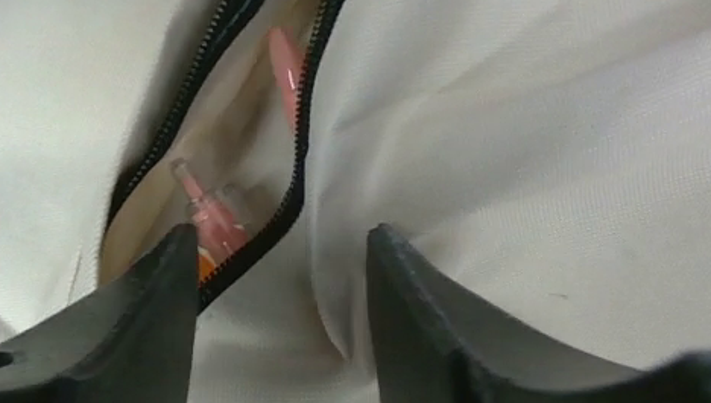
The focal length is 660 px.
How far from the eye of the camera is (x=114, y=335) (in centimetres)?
8.3

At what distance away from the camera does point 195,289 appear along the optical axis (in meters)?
0.139

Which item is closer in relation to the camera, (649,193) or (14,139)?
(649,193)

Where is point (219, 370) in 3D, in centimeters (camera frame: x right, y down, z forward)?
(-3.5, 4.3, 17.0)

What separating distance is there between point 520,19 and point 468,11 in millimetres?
13

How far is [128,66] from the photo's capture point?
7.13 inches

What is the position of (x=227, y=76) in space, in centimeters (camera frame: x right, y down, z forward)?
(-3.5, -3.4, 17.4)

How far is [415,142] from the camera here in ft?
0.541

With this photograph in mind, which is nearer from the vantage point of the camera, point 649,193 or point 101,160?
point 649,193

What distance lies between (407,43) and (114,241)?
100 mm

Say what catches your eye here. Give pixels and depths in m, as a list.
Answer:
- zip [303,99]: 0.164 m

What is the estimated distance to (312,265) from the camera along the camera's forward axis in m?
0.168

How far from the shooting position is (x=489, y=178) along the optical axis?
16.7 cm

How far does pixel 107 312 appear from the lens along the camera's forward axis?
91 mm

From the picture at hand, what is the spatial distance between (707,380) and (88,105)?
0.181m

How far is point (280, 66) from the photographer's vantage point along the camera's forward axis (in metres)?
0.171

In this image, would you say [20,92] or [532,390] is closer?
[532,390]

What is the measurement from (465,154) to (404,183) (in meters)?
0.016
